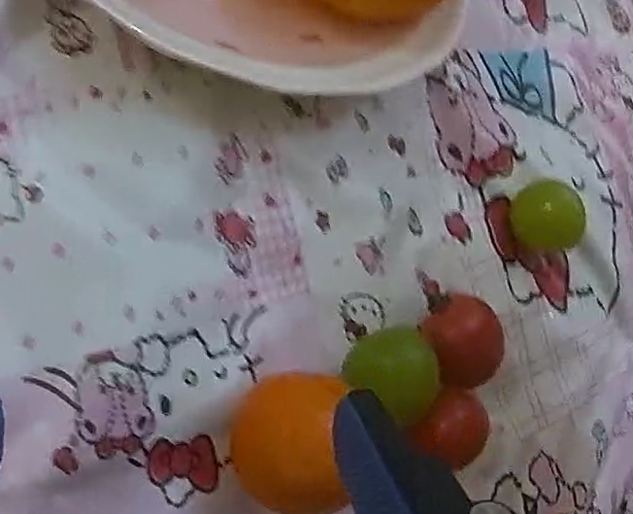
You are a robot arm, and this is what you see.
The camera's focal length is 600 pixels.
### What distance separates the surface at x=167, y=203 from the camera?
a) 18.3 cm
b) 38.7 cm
a

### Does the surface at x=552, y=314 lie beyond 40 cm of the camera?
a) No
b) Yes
a

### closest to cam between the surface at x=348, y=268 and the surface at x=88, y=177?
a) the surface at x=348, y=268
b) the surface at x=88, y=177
b

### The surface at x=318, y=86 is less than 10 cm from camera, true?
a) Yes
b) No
b

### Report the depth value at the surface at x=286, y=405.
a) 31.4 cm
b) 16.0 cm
b

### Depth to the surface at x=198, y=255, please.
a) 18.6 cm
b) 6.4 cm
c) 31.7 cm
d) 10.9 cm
a

